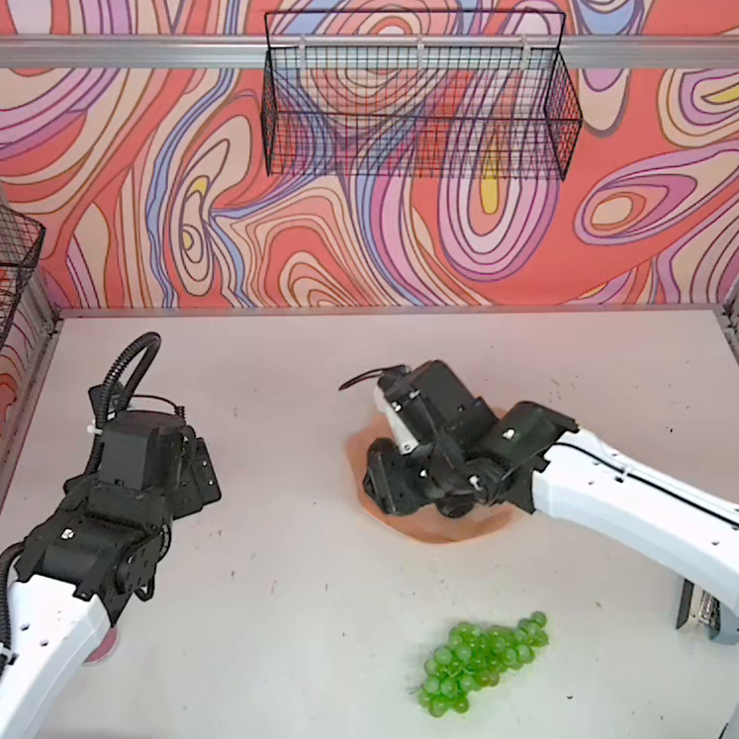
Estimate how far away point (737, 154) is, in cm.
107.2
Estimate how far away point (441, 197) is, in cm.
112.1
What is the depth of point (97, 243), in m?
1.162
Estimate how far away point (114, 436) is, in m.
0.575
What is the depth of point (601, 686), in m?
0.854
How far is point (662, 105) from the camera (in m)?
1.016
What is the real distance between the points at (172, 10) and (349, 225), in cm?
39.5
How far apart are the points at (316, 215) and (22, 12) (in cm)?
46.7
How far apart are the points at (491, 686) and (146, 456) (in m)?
0.486
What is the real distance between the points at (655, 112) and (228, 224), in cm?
65.1
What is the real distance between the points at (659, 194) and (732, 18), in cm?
26.5
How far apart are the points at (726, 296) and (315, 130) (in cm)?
77.7
